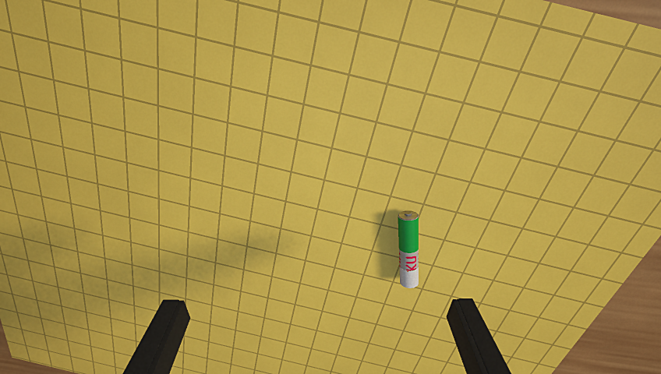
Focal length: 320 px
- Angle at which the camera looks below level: 65 deg
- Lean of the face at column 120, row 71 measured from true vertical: 90 deg
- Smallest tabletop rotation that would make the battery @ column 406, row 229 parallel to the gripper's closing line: 83 deg
